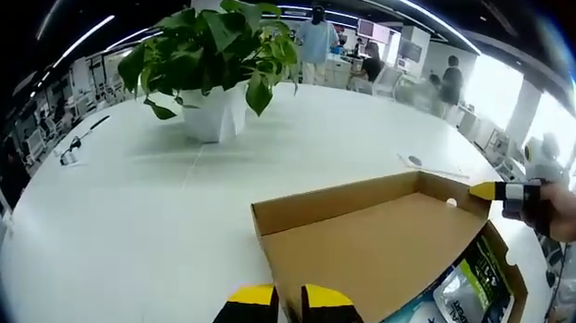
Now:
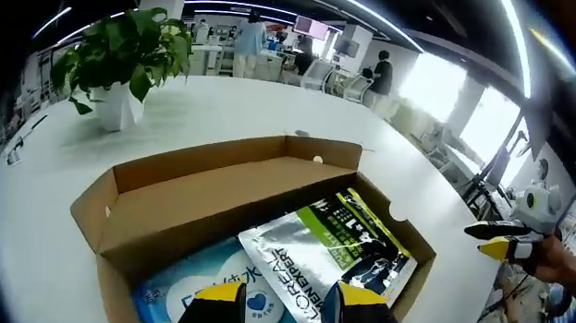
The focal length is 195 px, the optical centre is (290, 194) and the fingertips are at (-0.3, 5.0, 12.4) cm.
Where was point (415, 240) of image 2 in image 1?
[518, 281]
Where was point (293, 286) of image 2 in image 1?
out of view
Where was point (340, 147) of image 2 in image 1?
[473, 193]
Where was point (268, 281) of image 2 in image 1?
out of view
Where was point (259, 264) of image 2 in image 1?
[446, 316]
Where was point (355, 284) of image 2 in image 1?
out of view
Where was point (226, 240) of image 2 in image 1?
[416, 298]
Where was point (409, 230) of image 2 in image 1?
[516, 273]
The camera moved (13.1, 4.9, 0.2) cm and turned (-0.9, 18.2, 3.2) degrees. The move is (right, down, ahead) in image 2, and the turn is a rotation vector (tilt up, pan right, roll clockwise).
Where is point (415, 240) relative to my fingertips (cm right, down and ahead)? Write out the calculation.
In image 1: (518, 281)
Lens distortion: too large to triangulate
Depth by eye: about 19.3 cm
Right of the camera: about 14.8 cm
Down from the camera: about 5.5 cm
From the fingertips = (right, down, depth) - fingertips = (14.8, 5.5, 19.3) - (-0.3, 5.0, 12.4) = (15.1, 0.5, 6.9) cm
Between the fingers? no
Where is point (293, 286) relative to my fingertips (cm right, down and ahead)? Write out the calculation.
In image 1: out of view, so can't triangulate
Depth by eye: about 13.9 cm
Right of the camera: about 0.2 cm
Down from the camera: about 7.1 cm
From the fingertips = (right, down, depth) - fingertips = (0.2, 7.1, 13.9) - (-0.3, 5.0, 12.4) = (0.5, 2.1, 1.5) cm
Between the fingers? no
